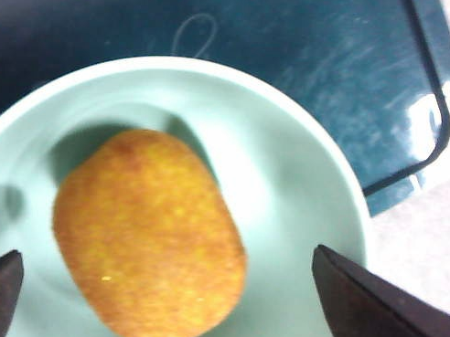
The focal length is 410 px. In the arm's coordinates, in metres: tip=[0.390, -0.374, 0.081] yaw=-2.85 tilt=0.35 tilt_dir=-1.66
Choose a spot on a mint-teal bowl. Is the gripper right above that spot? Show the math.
Mint-teal bowl: pixel (300, 169)
Going straight down, the gripper lands at: (172, 257)
Offset right in the image: about 0.043 m
Offset up in the image: about 0.026 m
Image right, in the arm's axes = (cos(yaw), sin(yaw)) = (cos(-2.85), sin(-2.85)) = (-0.958, -0.287)
Image up, in the arm's axes = (-sin(yaw), cos(yaw)) = (0.287, -0.958)
Move = offset right * image right + offset up * image up = 0.043 * (-0.958, -0.287) + 0.026 * (0.287, -0.958) = (-0.034, -0.037) m
Goal = tip + move = (0.390, -0.374) + (-0.034, -0.037) = (0.356, -0.411) m
Length of the move = sqrt((-0.034)^2 + (-0.037)^2) = 0.050 m
Lined up (within 0.02 m)? 0.050 >= 0.02, so no
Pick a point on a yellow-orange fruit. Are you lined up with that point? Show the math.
Yellow-orange fruit: pixel (149, 236)
Going straight down, the gripper lands at: (172, 257)
Offset right in the image: about -0.007 m
Offset up in the image: about 0.007 m
Image right, in the arm's axes = (cos(yaw), sin(yaw)) = (cos(-2.85), sin(-2.85)) = (-0.958, -0.287)
Image up, in the arm's axes = (-sin(yaw), cos(yaw)) = (0.287, -0.958)
Move = offset right * image right + offset up * image up = -0.007 * (-0.958, -0.287) + 0.007 * (0.287, -0.958) = (0.009, -0.005) m
Goal = tip + move = (0.390, -0.374) + (0.009, -0.005) = (0.399, -0.379) m
Length of the move = sqrt(0.009^2 + (-0.005)^2) = 0.010 m
Lined up (within 0.02 m)? 0.010 < 0.02, so yes
